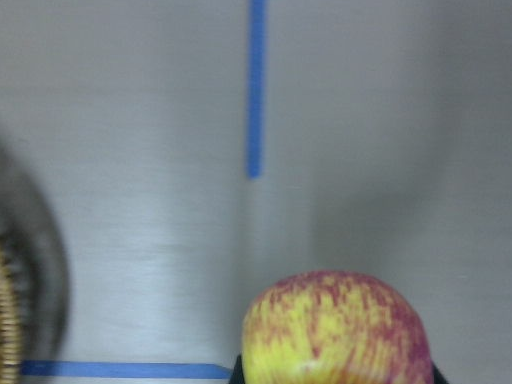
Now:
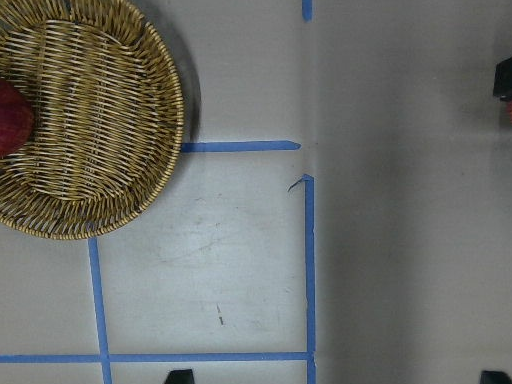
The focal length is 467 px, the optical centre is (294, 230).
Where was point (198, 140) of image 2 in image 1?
[66, 357]
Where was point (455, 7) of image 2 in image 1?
[488, 171]
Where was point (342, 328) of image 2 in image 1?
out of view
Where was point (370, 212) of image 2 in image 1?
out of view
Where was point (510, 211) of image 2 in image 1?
out of view
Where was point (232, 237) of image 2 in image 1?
out of view
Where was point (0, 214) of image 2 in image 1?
out of view
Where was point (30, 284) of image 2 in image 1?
out of view
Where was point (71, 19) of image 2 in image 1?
out of view
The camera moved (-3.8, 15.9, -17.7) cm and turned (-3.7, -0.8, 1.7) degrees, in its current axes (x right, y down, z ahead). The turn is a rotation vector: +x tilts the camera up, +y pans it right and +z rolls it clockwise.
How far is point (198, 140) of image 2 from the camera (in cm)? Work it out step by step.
Same point in image 1: (66, 357)
Lens distortion: small
With the camera's turn undone = (66, 357) rotated by (3.7, 0.8, -1.7) degrees = (81, 331)
Disparity in y = 331 − 140 = 191 px
Pixels from centre = 331 − 230 = 101 px
Depth = (focal length × move down − pixels from centre × move ahead) ÷ disparity = (467 × 15.9 − 101 × (-17.7)) ÷ 191 = (7425.3 − (-1787.7)) ÷ 191 = 9213 ÷ 191 = 48.2 cm
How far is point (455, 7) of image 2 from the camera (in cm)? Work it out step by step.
Same point in image 1: (488, 171)
Lens distortion: small
With the camera's turn undone = (488, 171) rotated by (3.7, 0.8, -1.7) degrees = (496, 134)
Disparity in y = 134 − 7 = 127 px
Pixels from centre = 134 − 230 = -96 px
Depth = (focal length × move down − pixels from centre × move ahead) ÷ disparity = (467 × 15.9 − (-96) × (-17.7)) ÷ 127 = (7425.3 − 1699.2) ÷ 127 = 5726.1 ÷ 127 = 45.1 cm
